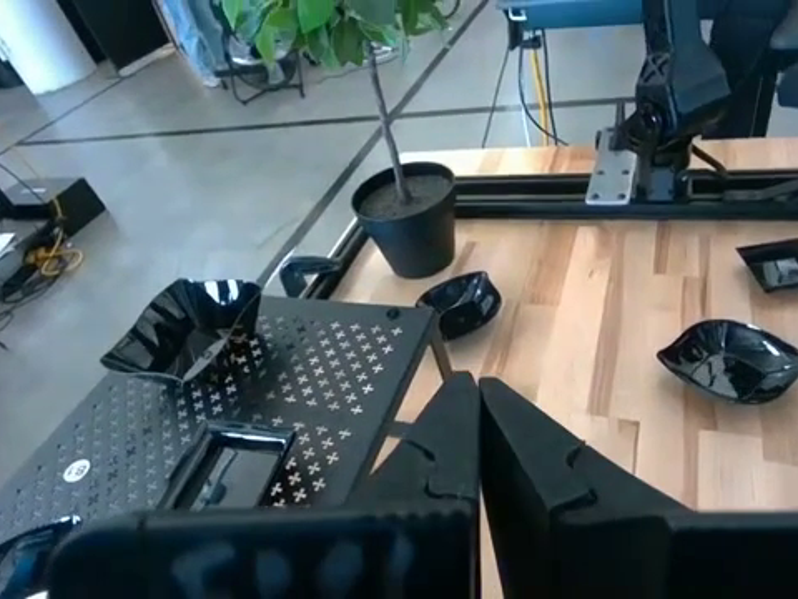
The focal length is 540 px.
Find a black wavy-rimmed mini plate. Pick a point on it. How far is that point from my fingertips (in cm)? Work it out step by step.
Where the fingertips would meet: at (483, 398), depth ≈ 11.0 cm
Black wavy-rimmed mini plate: at (172, 343), depth ≈ 36.6 cm
Ahead = object depth − fingertip depth = 36.6 − 11.0 = 25.6 cm
Right of the fingertips ≈ -18.9 cm
Down from the fingertips ≈ 0.8 cm
Total distance = √(ahead² + right² + down²) = √(25.6² + (-18.9)² + 0.8²) = 31.8 cm
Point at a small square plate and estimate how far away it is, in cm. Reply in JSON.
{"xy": [785, 265], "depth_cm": 50.8}
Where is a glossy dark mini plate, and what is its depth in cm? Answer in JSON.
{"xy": [725, 356], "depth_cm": 44.0}
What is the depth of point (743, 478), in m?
0.39
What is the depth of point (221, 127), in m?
3.62
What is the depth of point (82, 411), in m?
0.37
